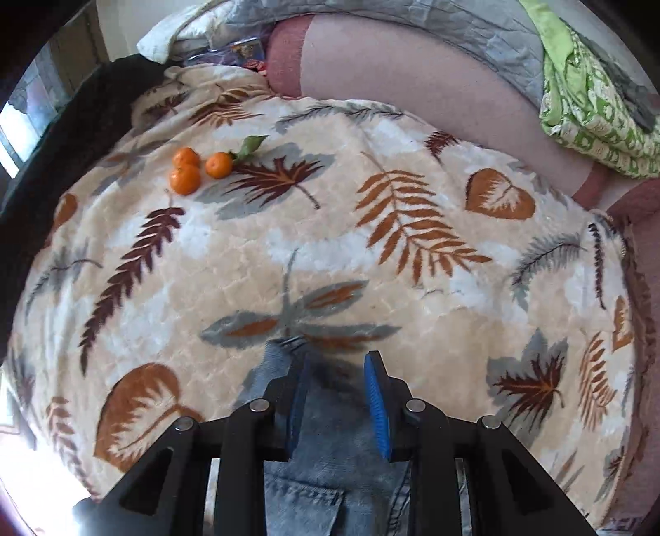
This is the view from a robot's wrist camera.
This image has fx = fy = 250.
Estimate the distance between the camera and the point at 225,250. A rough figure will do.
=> 0.23 m
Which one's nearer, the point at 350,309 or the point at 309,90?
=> the point at 350,309
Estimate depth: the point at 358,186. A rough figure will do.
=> 0.27 m
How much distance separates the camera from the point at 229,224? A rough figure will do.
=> 0.24 m
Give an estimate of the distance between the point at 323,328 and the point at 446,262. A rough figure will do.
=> 0.13 m
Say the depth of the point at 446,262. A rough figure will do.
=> 0.22 m
